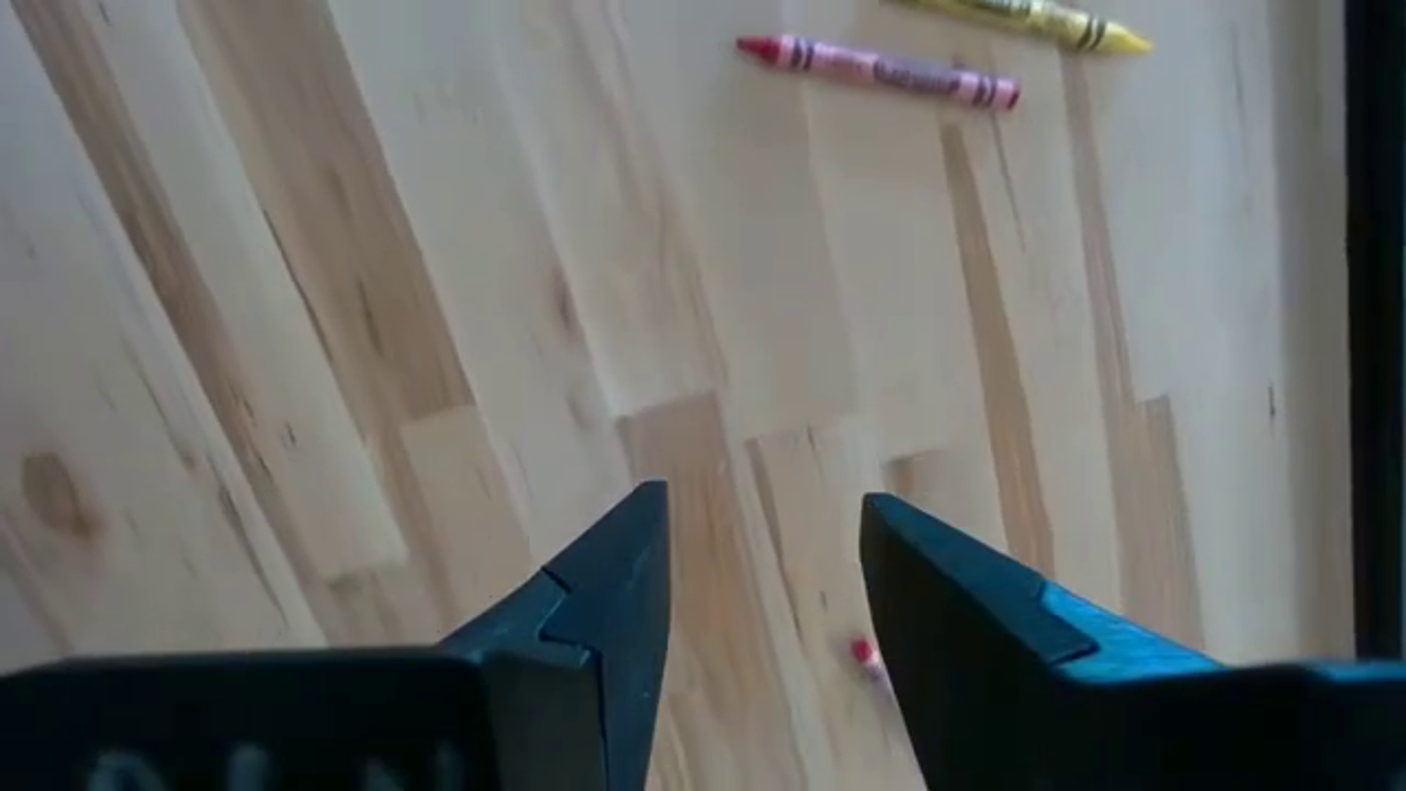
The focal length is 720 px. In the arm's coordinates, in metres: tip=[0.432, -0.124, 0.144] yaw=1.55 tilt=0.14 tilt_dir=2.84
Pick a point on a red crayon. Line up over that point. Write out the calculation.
Red crayon: pixel (794, 53)
Spot straight below the gripper: (729, 356)
Gap right in the image ≈ 0.020 m
Gap up in the image ≈ 0.099 m
Image right, in the arm's axes = (cos(yaw), sin(yaw)) = (cos(1.55), sin(1.55)) = (0.021, 1.000)
Image up, in the arm's axes = (-sin(yaw), cos(yaw)) = (-1.000, 0.021)
Move = gap right × image right + gap up × image up = 0.020 × (0.021, 1.000) + 0.099 × (-1.000, 0.021) = (-0.099, 0.022) m
New position = tip + move = (0.432, -0.124) + (-0.099, 0.022) = (0.333, -0.102) m
Length of the move = √((-0.099)² + 0.022²) = 0.101 m
Lined up before the move (within 0.02 m)? 0.101 ≥ 0.02, so no
